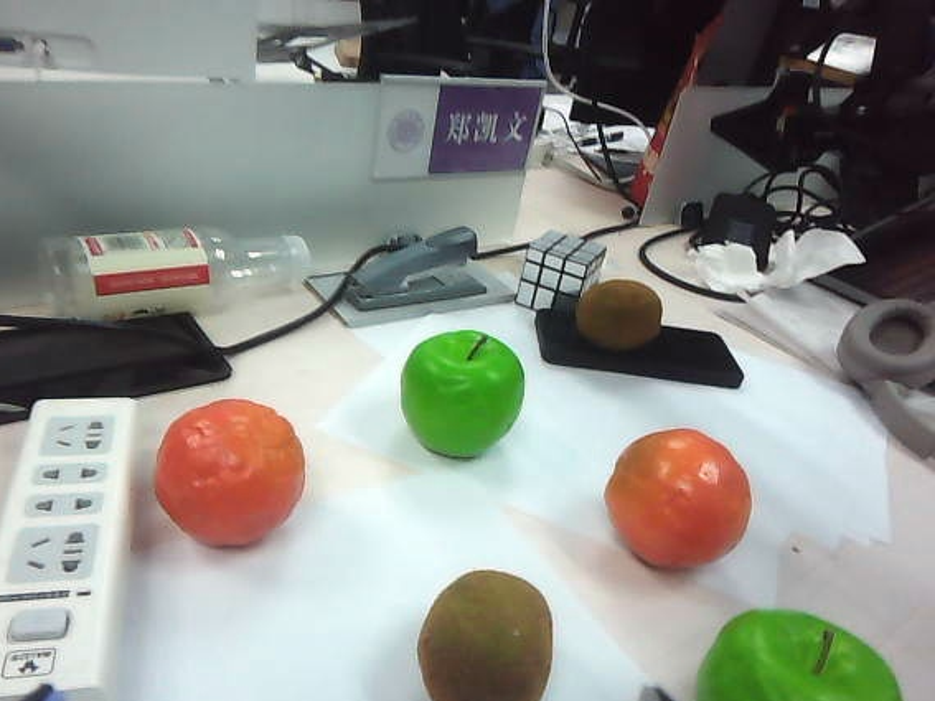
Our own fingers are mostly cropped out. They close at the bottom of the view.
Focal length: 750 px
- Could you work out how far sideways the hand has to go to line up with the white paper sheet at <269, 667>? A rough figure will do. Spell it out.
- left by six centimetres
- How far does the hand need to go straight ahead to be even with the white power strip? A rough figure will do. Spell it out.
- sixteen centimetres
- Looking at this frame, should the TCP go left to align with the white power strip?
- yes
- Would the white paper sheet at <269, 667> remain out ahead of the end effector after it moves 10 centimetres forward?
- yes
